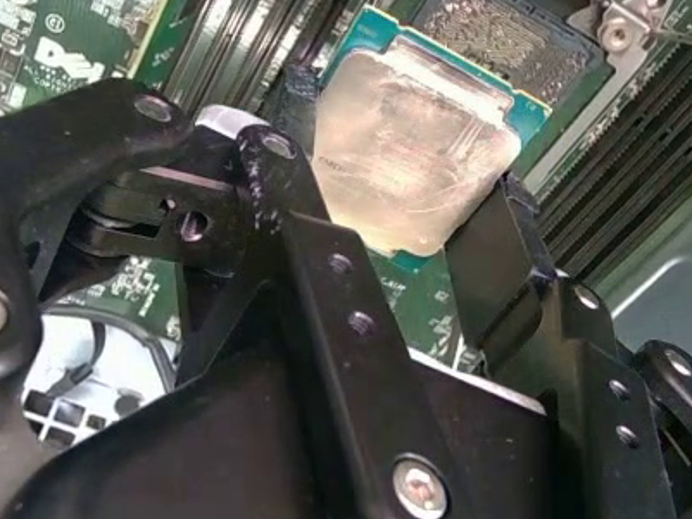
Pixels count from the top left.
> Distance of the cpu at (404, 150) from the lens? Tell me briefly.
Relative to the camera, the cpu at (404, 150) sits at a depth of 14.1 cm.
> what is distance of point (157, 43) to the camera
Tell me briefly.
From the viewpoint of this photo, point (157, 43) is 15.8 cm away.
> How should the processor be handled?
Hold it gently by its edges and avoid touching the contacts on its underside.
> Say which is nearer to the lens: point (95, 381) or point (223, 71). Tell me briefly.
Comparing point (95, 381) with point (223, 71), the nearer to the camera is point (223, 71).
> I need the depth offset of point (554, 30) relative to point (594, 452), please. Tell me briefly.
The camera's distance to point (554, 30) is greater than its distance to point (594, 452) by 9.8 cm.
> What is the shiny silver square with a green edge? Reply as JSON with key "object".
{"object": "CPU"}
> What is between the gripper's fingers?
A CPU with a metal lid is between the gripper's black fingers.
